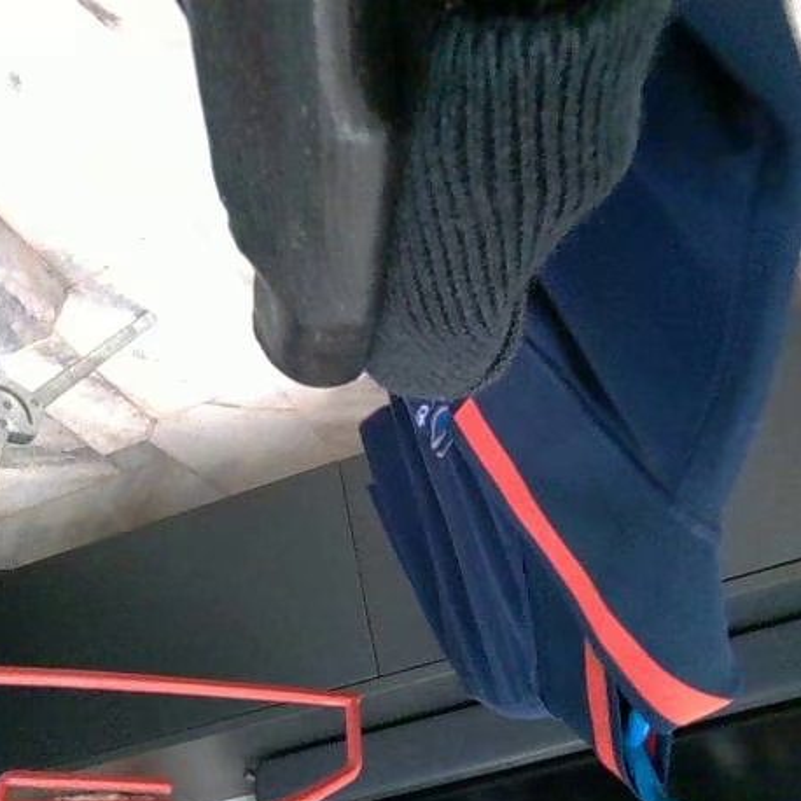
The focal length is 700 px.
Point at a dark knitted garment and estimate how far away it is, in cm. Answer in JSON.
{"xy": [527, 114], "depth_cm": 6.6}
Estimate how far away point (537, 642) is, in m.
0.294
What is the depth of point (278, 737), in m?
0.888
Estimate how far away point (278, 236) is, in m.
0.074
